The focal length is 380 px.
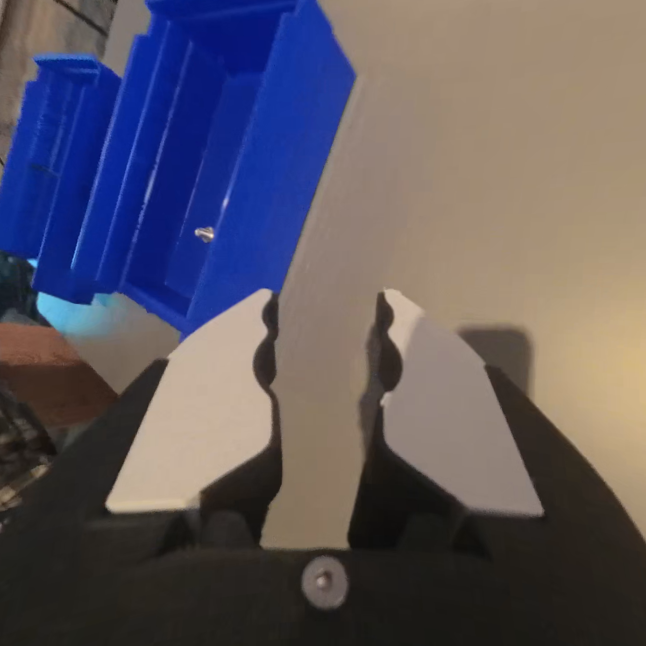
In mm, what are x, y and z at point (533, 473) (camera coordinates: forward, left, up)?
(67, -38, -27)

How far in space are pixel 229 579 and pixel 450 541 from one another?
37 millimetres

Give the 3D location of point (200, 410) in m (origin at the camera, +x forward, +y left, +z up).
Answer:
(0.079, 0.025, -0.018)

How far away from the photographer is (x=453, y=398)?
0.083 meters

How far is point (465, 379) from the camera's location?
0.288 feet

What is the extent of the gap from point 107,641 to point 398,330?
83 mm

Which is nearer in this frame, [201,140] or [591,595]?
[591,595]

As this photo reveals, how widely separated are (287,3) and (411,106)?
0.122m

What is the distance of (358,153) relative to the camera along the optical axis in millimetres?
331

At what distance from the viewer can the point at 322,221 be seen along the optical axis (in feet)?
1.140

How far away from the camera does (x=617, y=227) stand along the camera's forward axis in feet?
0.725

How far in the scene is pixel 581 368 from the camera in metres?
0.225

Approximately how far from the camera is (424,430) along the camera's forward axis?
7.5 centimetres

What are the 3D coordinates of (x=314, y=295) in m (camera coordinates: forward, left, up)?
(0.345, 0.007, 0.025)

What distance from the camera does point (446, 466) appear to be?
68 mm

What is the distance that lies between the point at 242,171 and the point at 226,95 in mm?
230

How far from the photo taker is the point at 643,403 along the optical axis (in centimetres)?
20.6

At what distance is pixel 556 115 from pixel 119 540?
1.029 feet

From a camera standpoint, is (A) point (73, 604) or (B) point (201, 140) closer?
(A) point (73, 604)

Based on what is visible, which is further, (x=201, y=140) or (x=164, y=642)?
(x=201, y=140)

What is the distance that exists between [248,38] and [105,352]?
0.441 metres
